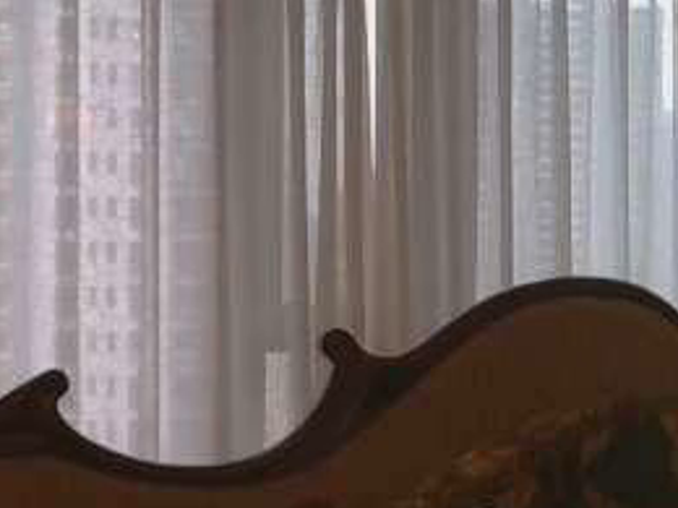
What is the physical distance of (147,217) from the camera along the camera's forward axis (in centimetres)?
254.6

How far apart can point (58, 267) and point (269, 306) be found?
54.3 centimetres

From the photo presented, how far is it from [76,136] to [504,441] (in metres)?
1.28

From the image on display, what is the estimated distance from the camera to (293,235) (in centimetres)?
265.2

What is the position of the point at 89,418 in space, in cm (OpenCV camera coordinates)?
(-61.7, 40.7, 248.0)

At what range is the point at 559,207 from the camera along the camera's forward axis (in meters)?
2.88

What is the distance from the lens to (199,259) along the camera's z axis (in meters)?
2.58

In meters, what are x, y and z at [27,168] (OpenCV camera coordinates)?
(-0.768, -0.215, 2.468)

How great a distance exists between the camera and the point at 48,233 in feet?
8.12

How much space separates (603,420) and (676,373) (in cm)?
34.0

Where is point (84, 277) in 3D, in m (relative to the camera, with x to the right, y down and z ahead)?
(-0.631, 0.057, 2.496)

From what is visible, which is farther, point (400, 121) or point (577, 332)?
point (400, 121)

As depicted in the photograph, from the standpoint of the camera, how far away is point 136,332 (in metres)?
2.53

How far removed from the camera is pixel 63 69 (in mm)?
2504

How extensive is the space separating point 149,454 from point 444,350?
0.85 metres

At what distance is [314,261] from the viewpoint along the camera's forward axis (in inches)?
105.14

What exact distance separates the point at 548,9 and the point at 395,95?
0.50 metres

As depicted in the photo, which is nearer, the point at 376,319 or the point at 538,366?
the point at 538,366

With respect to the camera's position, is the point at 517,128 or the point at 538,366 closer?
the point at 538,366

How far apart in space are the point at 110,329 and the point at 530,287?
1019mm

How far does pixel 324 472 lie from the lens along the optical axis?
1.98 metres
